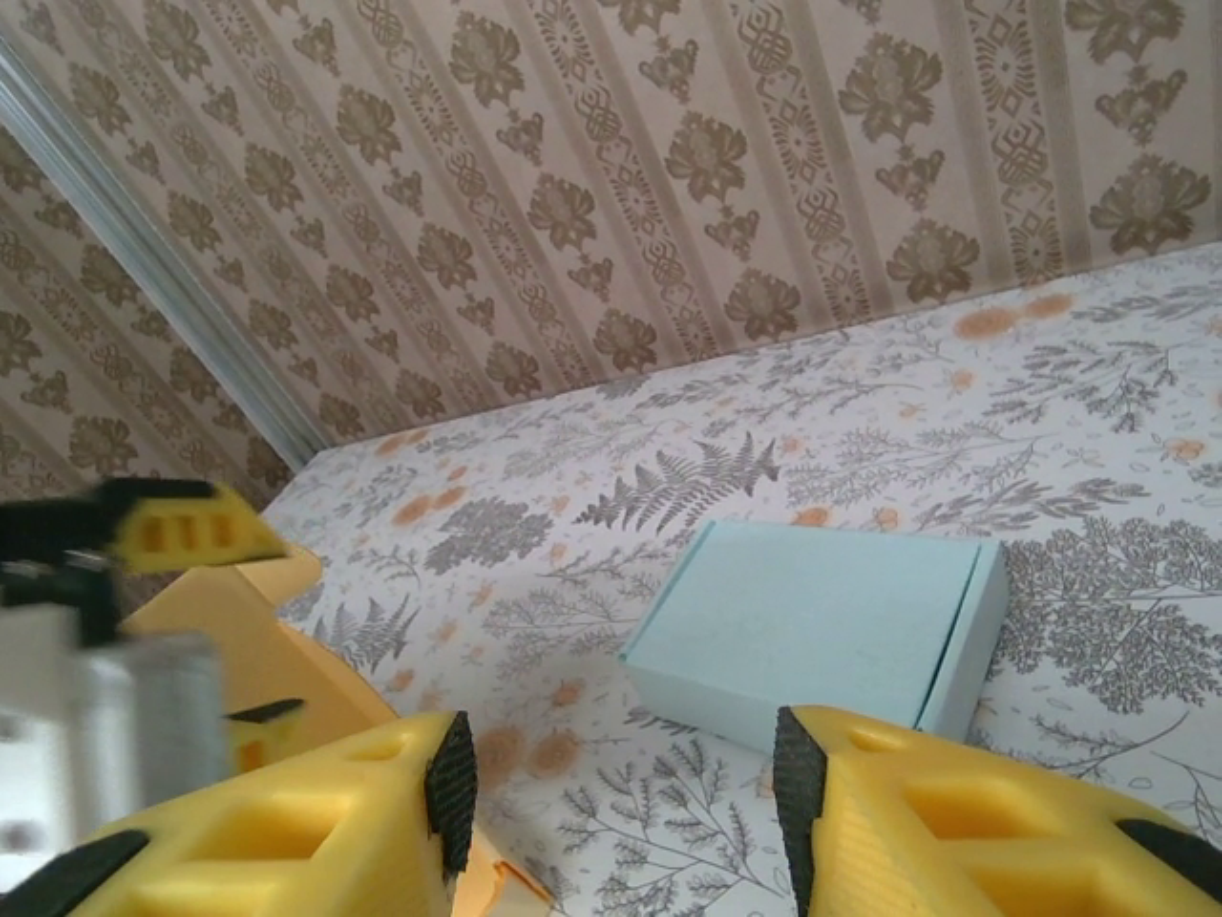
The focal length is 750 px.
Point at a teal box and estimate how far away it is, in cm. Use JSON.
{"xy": [875, 625], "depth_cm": 31.4}
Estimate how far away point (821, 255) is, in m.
0.609
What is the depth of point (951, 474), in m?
0.425
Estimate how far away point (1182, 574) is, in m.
0.318
